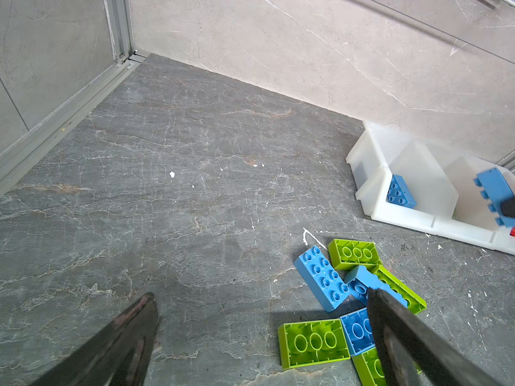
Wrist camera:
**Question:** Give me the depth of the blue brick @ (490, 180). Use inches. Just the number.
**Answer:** 10.3

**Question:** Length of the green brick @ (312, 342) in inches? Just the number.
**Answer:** 2.7

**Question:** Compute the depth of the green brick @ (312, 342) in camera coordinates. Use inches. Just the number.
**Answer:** 8.3

